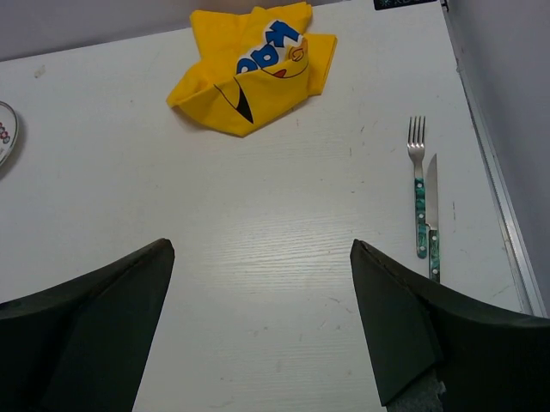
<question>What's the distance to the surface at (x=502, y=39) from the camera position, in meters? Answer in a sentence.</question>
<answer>The surface at (x=502, y=39) sits 0.492 meters from the camera.</answer>
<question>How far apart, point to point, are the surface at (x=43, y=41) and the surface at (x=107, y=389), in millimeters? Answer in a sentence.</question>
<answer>Measured in 3D, the distance from the surface at (x=43, y=41) to the surface at (x=107, y=389) is 886 millimeters.</answer>
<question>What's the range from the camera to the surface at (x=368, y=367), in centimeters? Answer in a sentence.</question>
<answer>The surface at (x=368, y=367) is at a depth of 42.7 centimeters.</answer>
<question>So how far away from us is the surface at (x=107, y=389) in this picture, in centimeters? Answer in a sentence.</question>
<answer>Relative to the camera, the surface at (x=107, y=389) sits at a depth of 9.4 centimeters.</answer>
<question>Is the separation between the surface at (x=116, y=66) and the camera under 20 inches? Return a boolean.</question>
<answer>false</answer>
